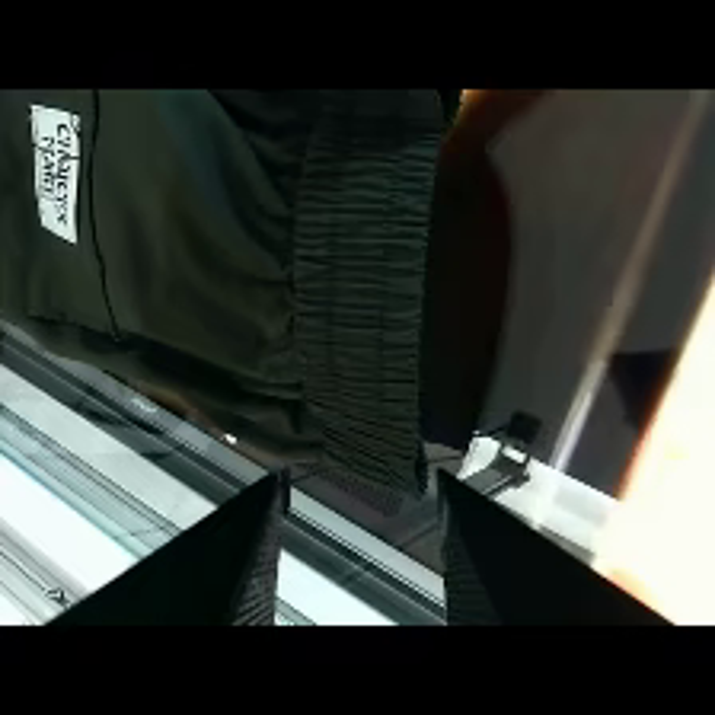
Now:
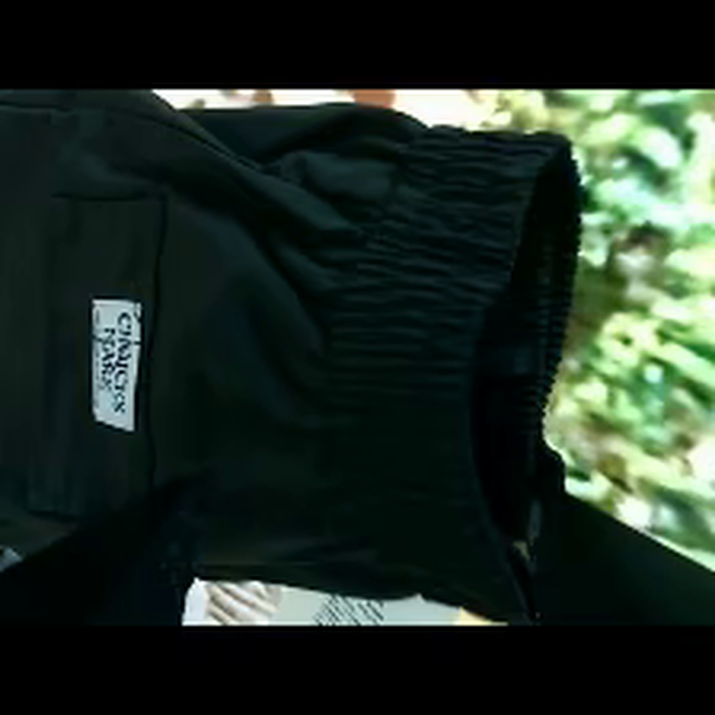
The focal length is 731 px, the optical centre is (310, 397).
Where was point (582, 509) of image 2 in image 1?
on the gripper
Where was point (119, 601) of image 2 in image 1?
on the gripper
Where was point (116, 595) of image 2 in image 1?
on the gripper
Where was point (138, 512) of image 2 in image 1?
on the gripper
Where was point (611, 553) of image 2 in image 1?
on the gripper
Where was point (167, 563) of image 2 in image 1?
on the gripper
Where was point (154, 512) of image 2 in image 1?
on the gripper
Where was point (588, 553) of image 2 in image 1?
on the gripper
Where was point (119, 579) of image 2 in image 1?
on the gripper
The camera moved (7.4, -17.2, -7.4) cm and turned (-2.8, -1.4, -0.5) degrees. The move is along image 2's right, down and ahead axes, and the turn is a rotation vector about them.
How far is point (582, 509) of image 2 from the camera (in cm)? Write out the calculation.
Same point in image 1: it moves with the camera, so can't triangulate
Estimated depth ≈ 14.9 cm
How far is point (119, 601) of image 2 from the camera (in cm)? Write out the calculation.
Same point in image 1: it moves with the camera, so can't triangulate
Estimated depth ≈ 12.5 cm
